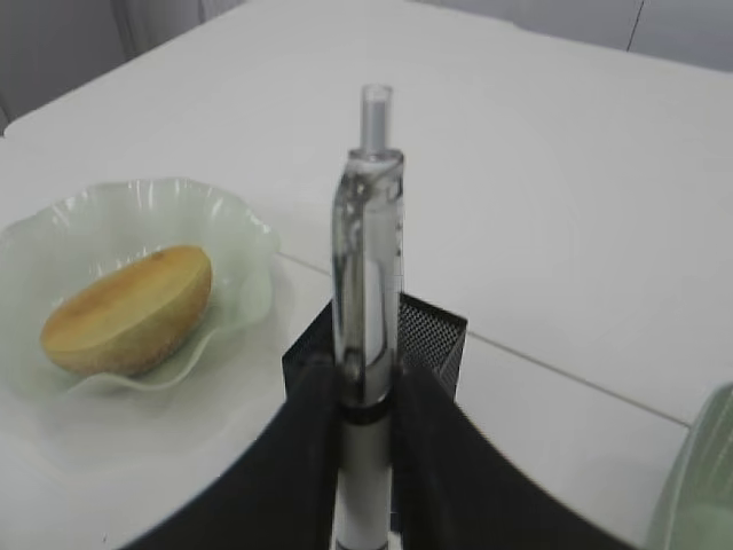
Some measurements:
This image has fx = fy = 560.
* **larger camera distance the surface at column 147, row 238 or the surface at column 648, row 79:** The surface at column 648, row 79
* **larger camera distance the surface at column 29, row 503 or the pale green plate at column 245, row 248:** The pale green plate at column 245, row 248
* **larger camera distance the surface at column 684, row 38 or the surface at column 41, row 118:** The surface at column 684, row 38
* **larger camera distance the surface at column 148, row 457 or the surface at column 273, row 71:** The surface at column 273, row 71
